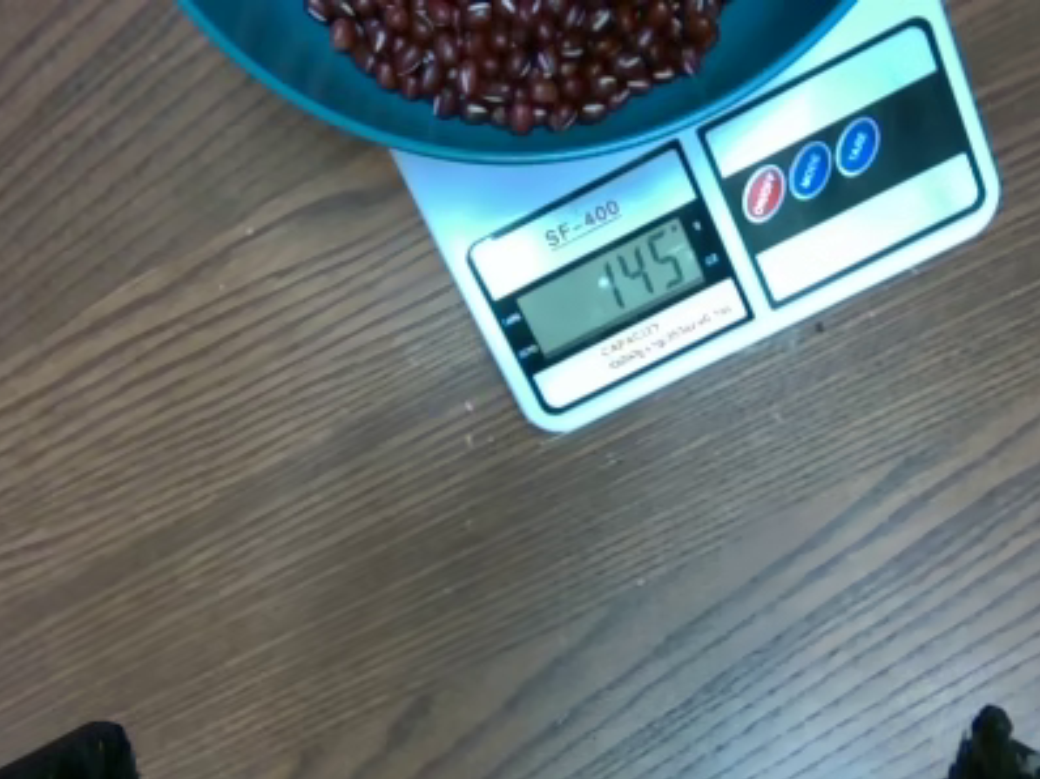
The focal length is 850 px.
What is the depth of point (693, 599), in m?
0.284
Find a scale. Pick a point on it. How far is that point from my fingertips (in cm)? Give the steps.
Where the fingertips would meet: pixel (549, 773), depth ≈ 9.5 cm
Scale: pixel (638, 257), depth ≈ 24.7 cm
Ahead = object depth − fingertip depth = 24.7 − 9.5 = 15.2 cm
Right of the fingertips ≈ 2.5 cm
Down from the fingertips ≈ -9.6 cm
Total distance = √(ahead² + right² + down²) = √(15.2² + 2.5² + (-9.6)²) = 18.2 cm
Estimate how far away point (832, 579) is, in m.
0.281
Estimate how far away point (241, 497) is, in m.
0.283
